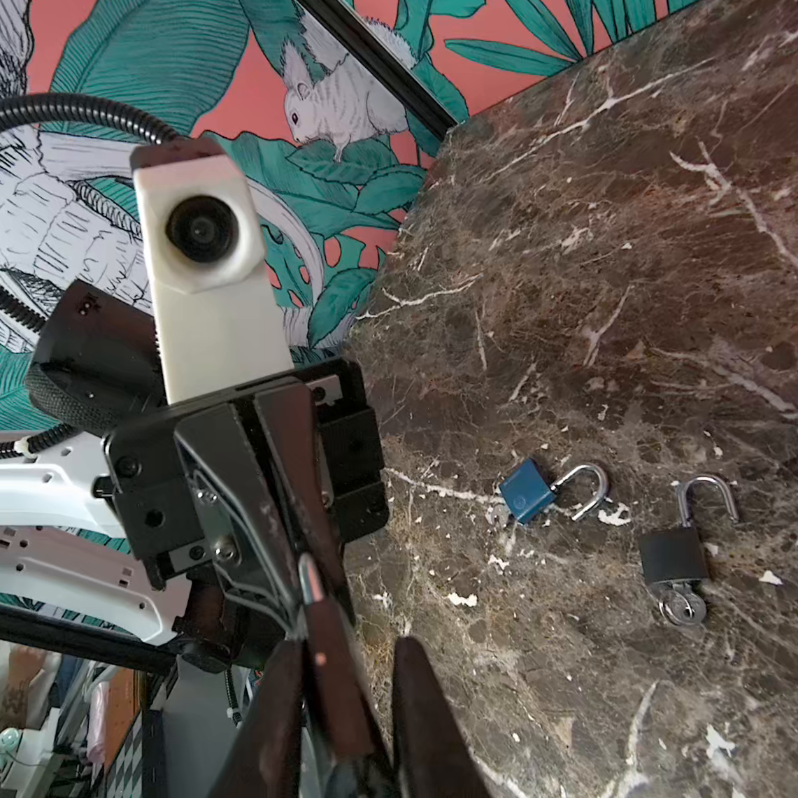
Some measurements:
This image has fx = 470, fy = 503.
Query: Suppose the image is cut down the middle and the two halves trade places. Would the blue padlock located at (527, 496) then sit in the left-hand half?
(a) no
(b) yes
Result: (b)
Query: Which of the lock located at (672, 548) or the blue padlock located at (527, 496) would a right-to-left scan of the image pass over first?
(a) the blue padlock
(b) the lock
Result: (b)
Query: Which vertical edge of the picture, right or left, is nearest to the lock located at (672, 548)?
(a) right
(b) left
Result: (a)
